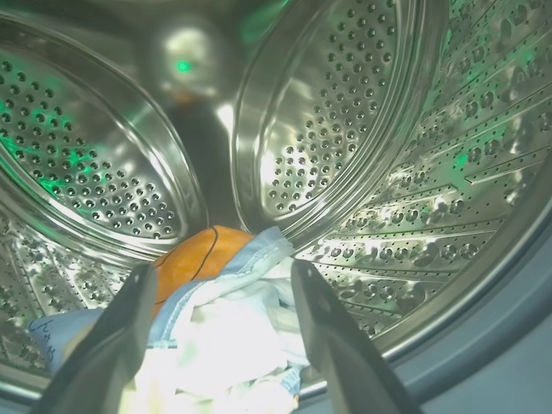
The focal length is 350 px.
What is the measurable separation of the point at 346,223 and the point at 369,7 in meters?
0.23

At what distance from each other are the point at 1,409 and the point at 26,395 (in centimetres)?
1.2

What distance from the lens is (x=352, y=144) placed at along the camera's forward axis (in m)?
0.42

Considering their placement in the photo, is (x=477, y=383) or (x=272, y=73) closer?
(x=477, y=383)

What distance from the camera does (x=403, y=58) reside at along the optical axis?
379 mm

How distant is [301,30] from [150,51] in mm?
156

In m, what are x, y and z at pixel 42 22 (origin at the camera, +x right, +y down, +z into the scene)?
(-0.222, -0.178, 0.311)

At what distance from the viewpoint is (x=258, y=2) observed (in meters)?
0.34

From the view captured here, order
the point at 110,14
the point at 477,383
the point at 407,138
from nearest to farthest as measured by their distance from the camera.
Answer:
the point at 477,383 → the point at 110,14 → the point at 407,138

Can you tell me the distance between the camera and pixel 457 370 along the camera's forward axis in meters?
0.15

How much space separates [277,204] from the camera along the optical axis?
43.4 cm

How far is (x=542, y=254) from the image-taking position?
0.14 meters

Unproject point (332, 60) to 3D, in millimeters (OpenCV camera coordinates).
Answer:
(59, -156, 387)

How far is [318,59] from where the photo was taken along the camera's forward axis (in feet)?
1.27

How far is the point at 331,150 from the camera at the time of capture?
424mm

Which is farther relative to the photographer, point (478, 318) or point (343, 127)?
point (343, 127)

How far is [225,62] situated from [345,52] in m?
0.13
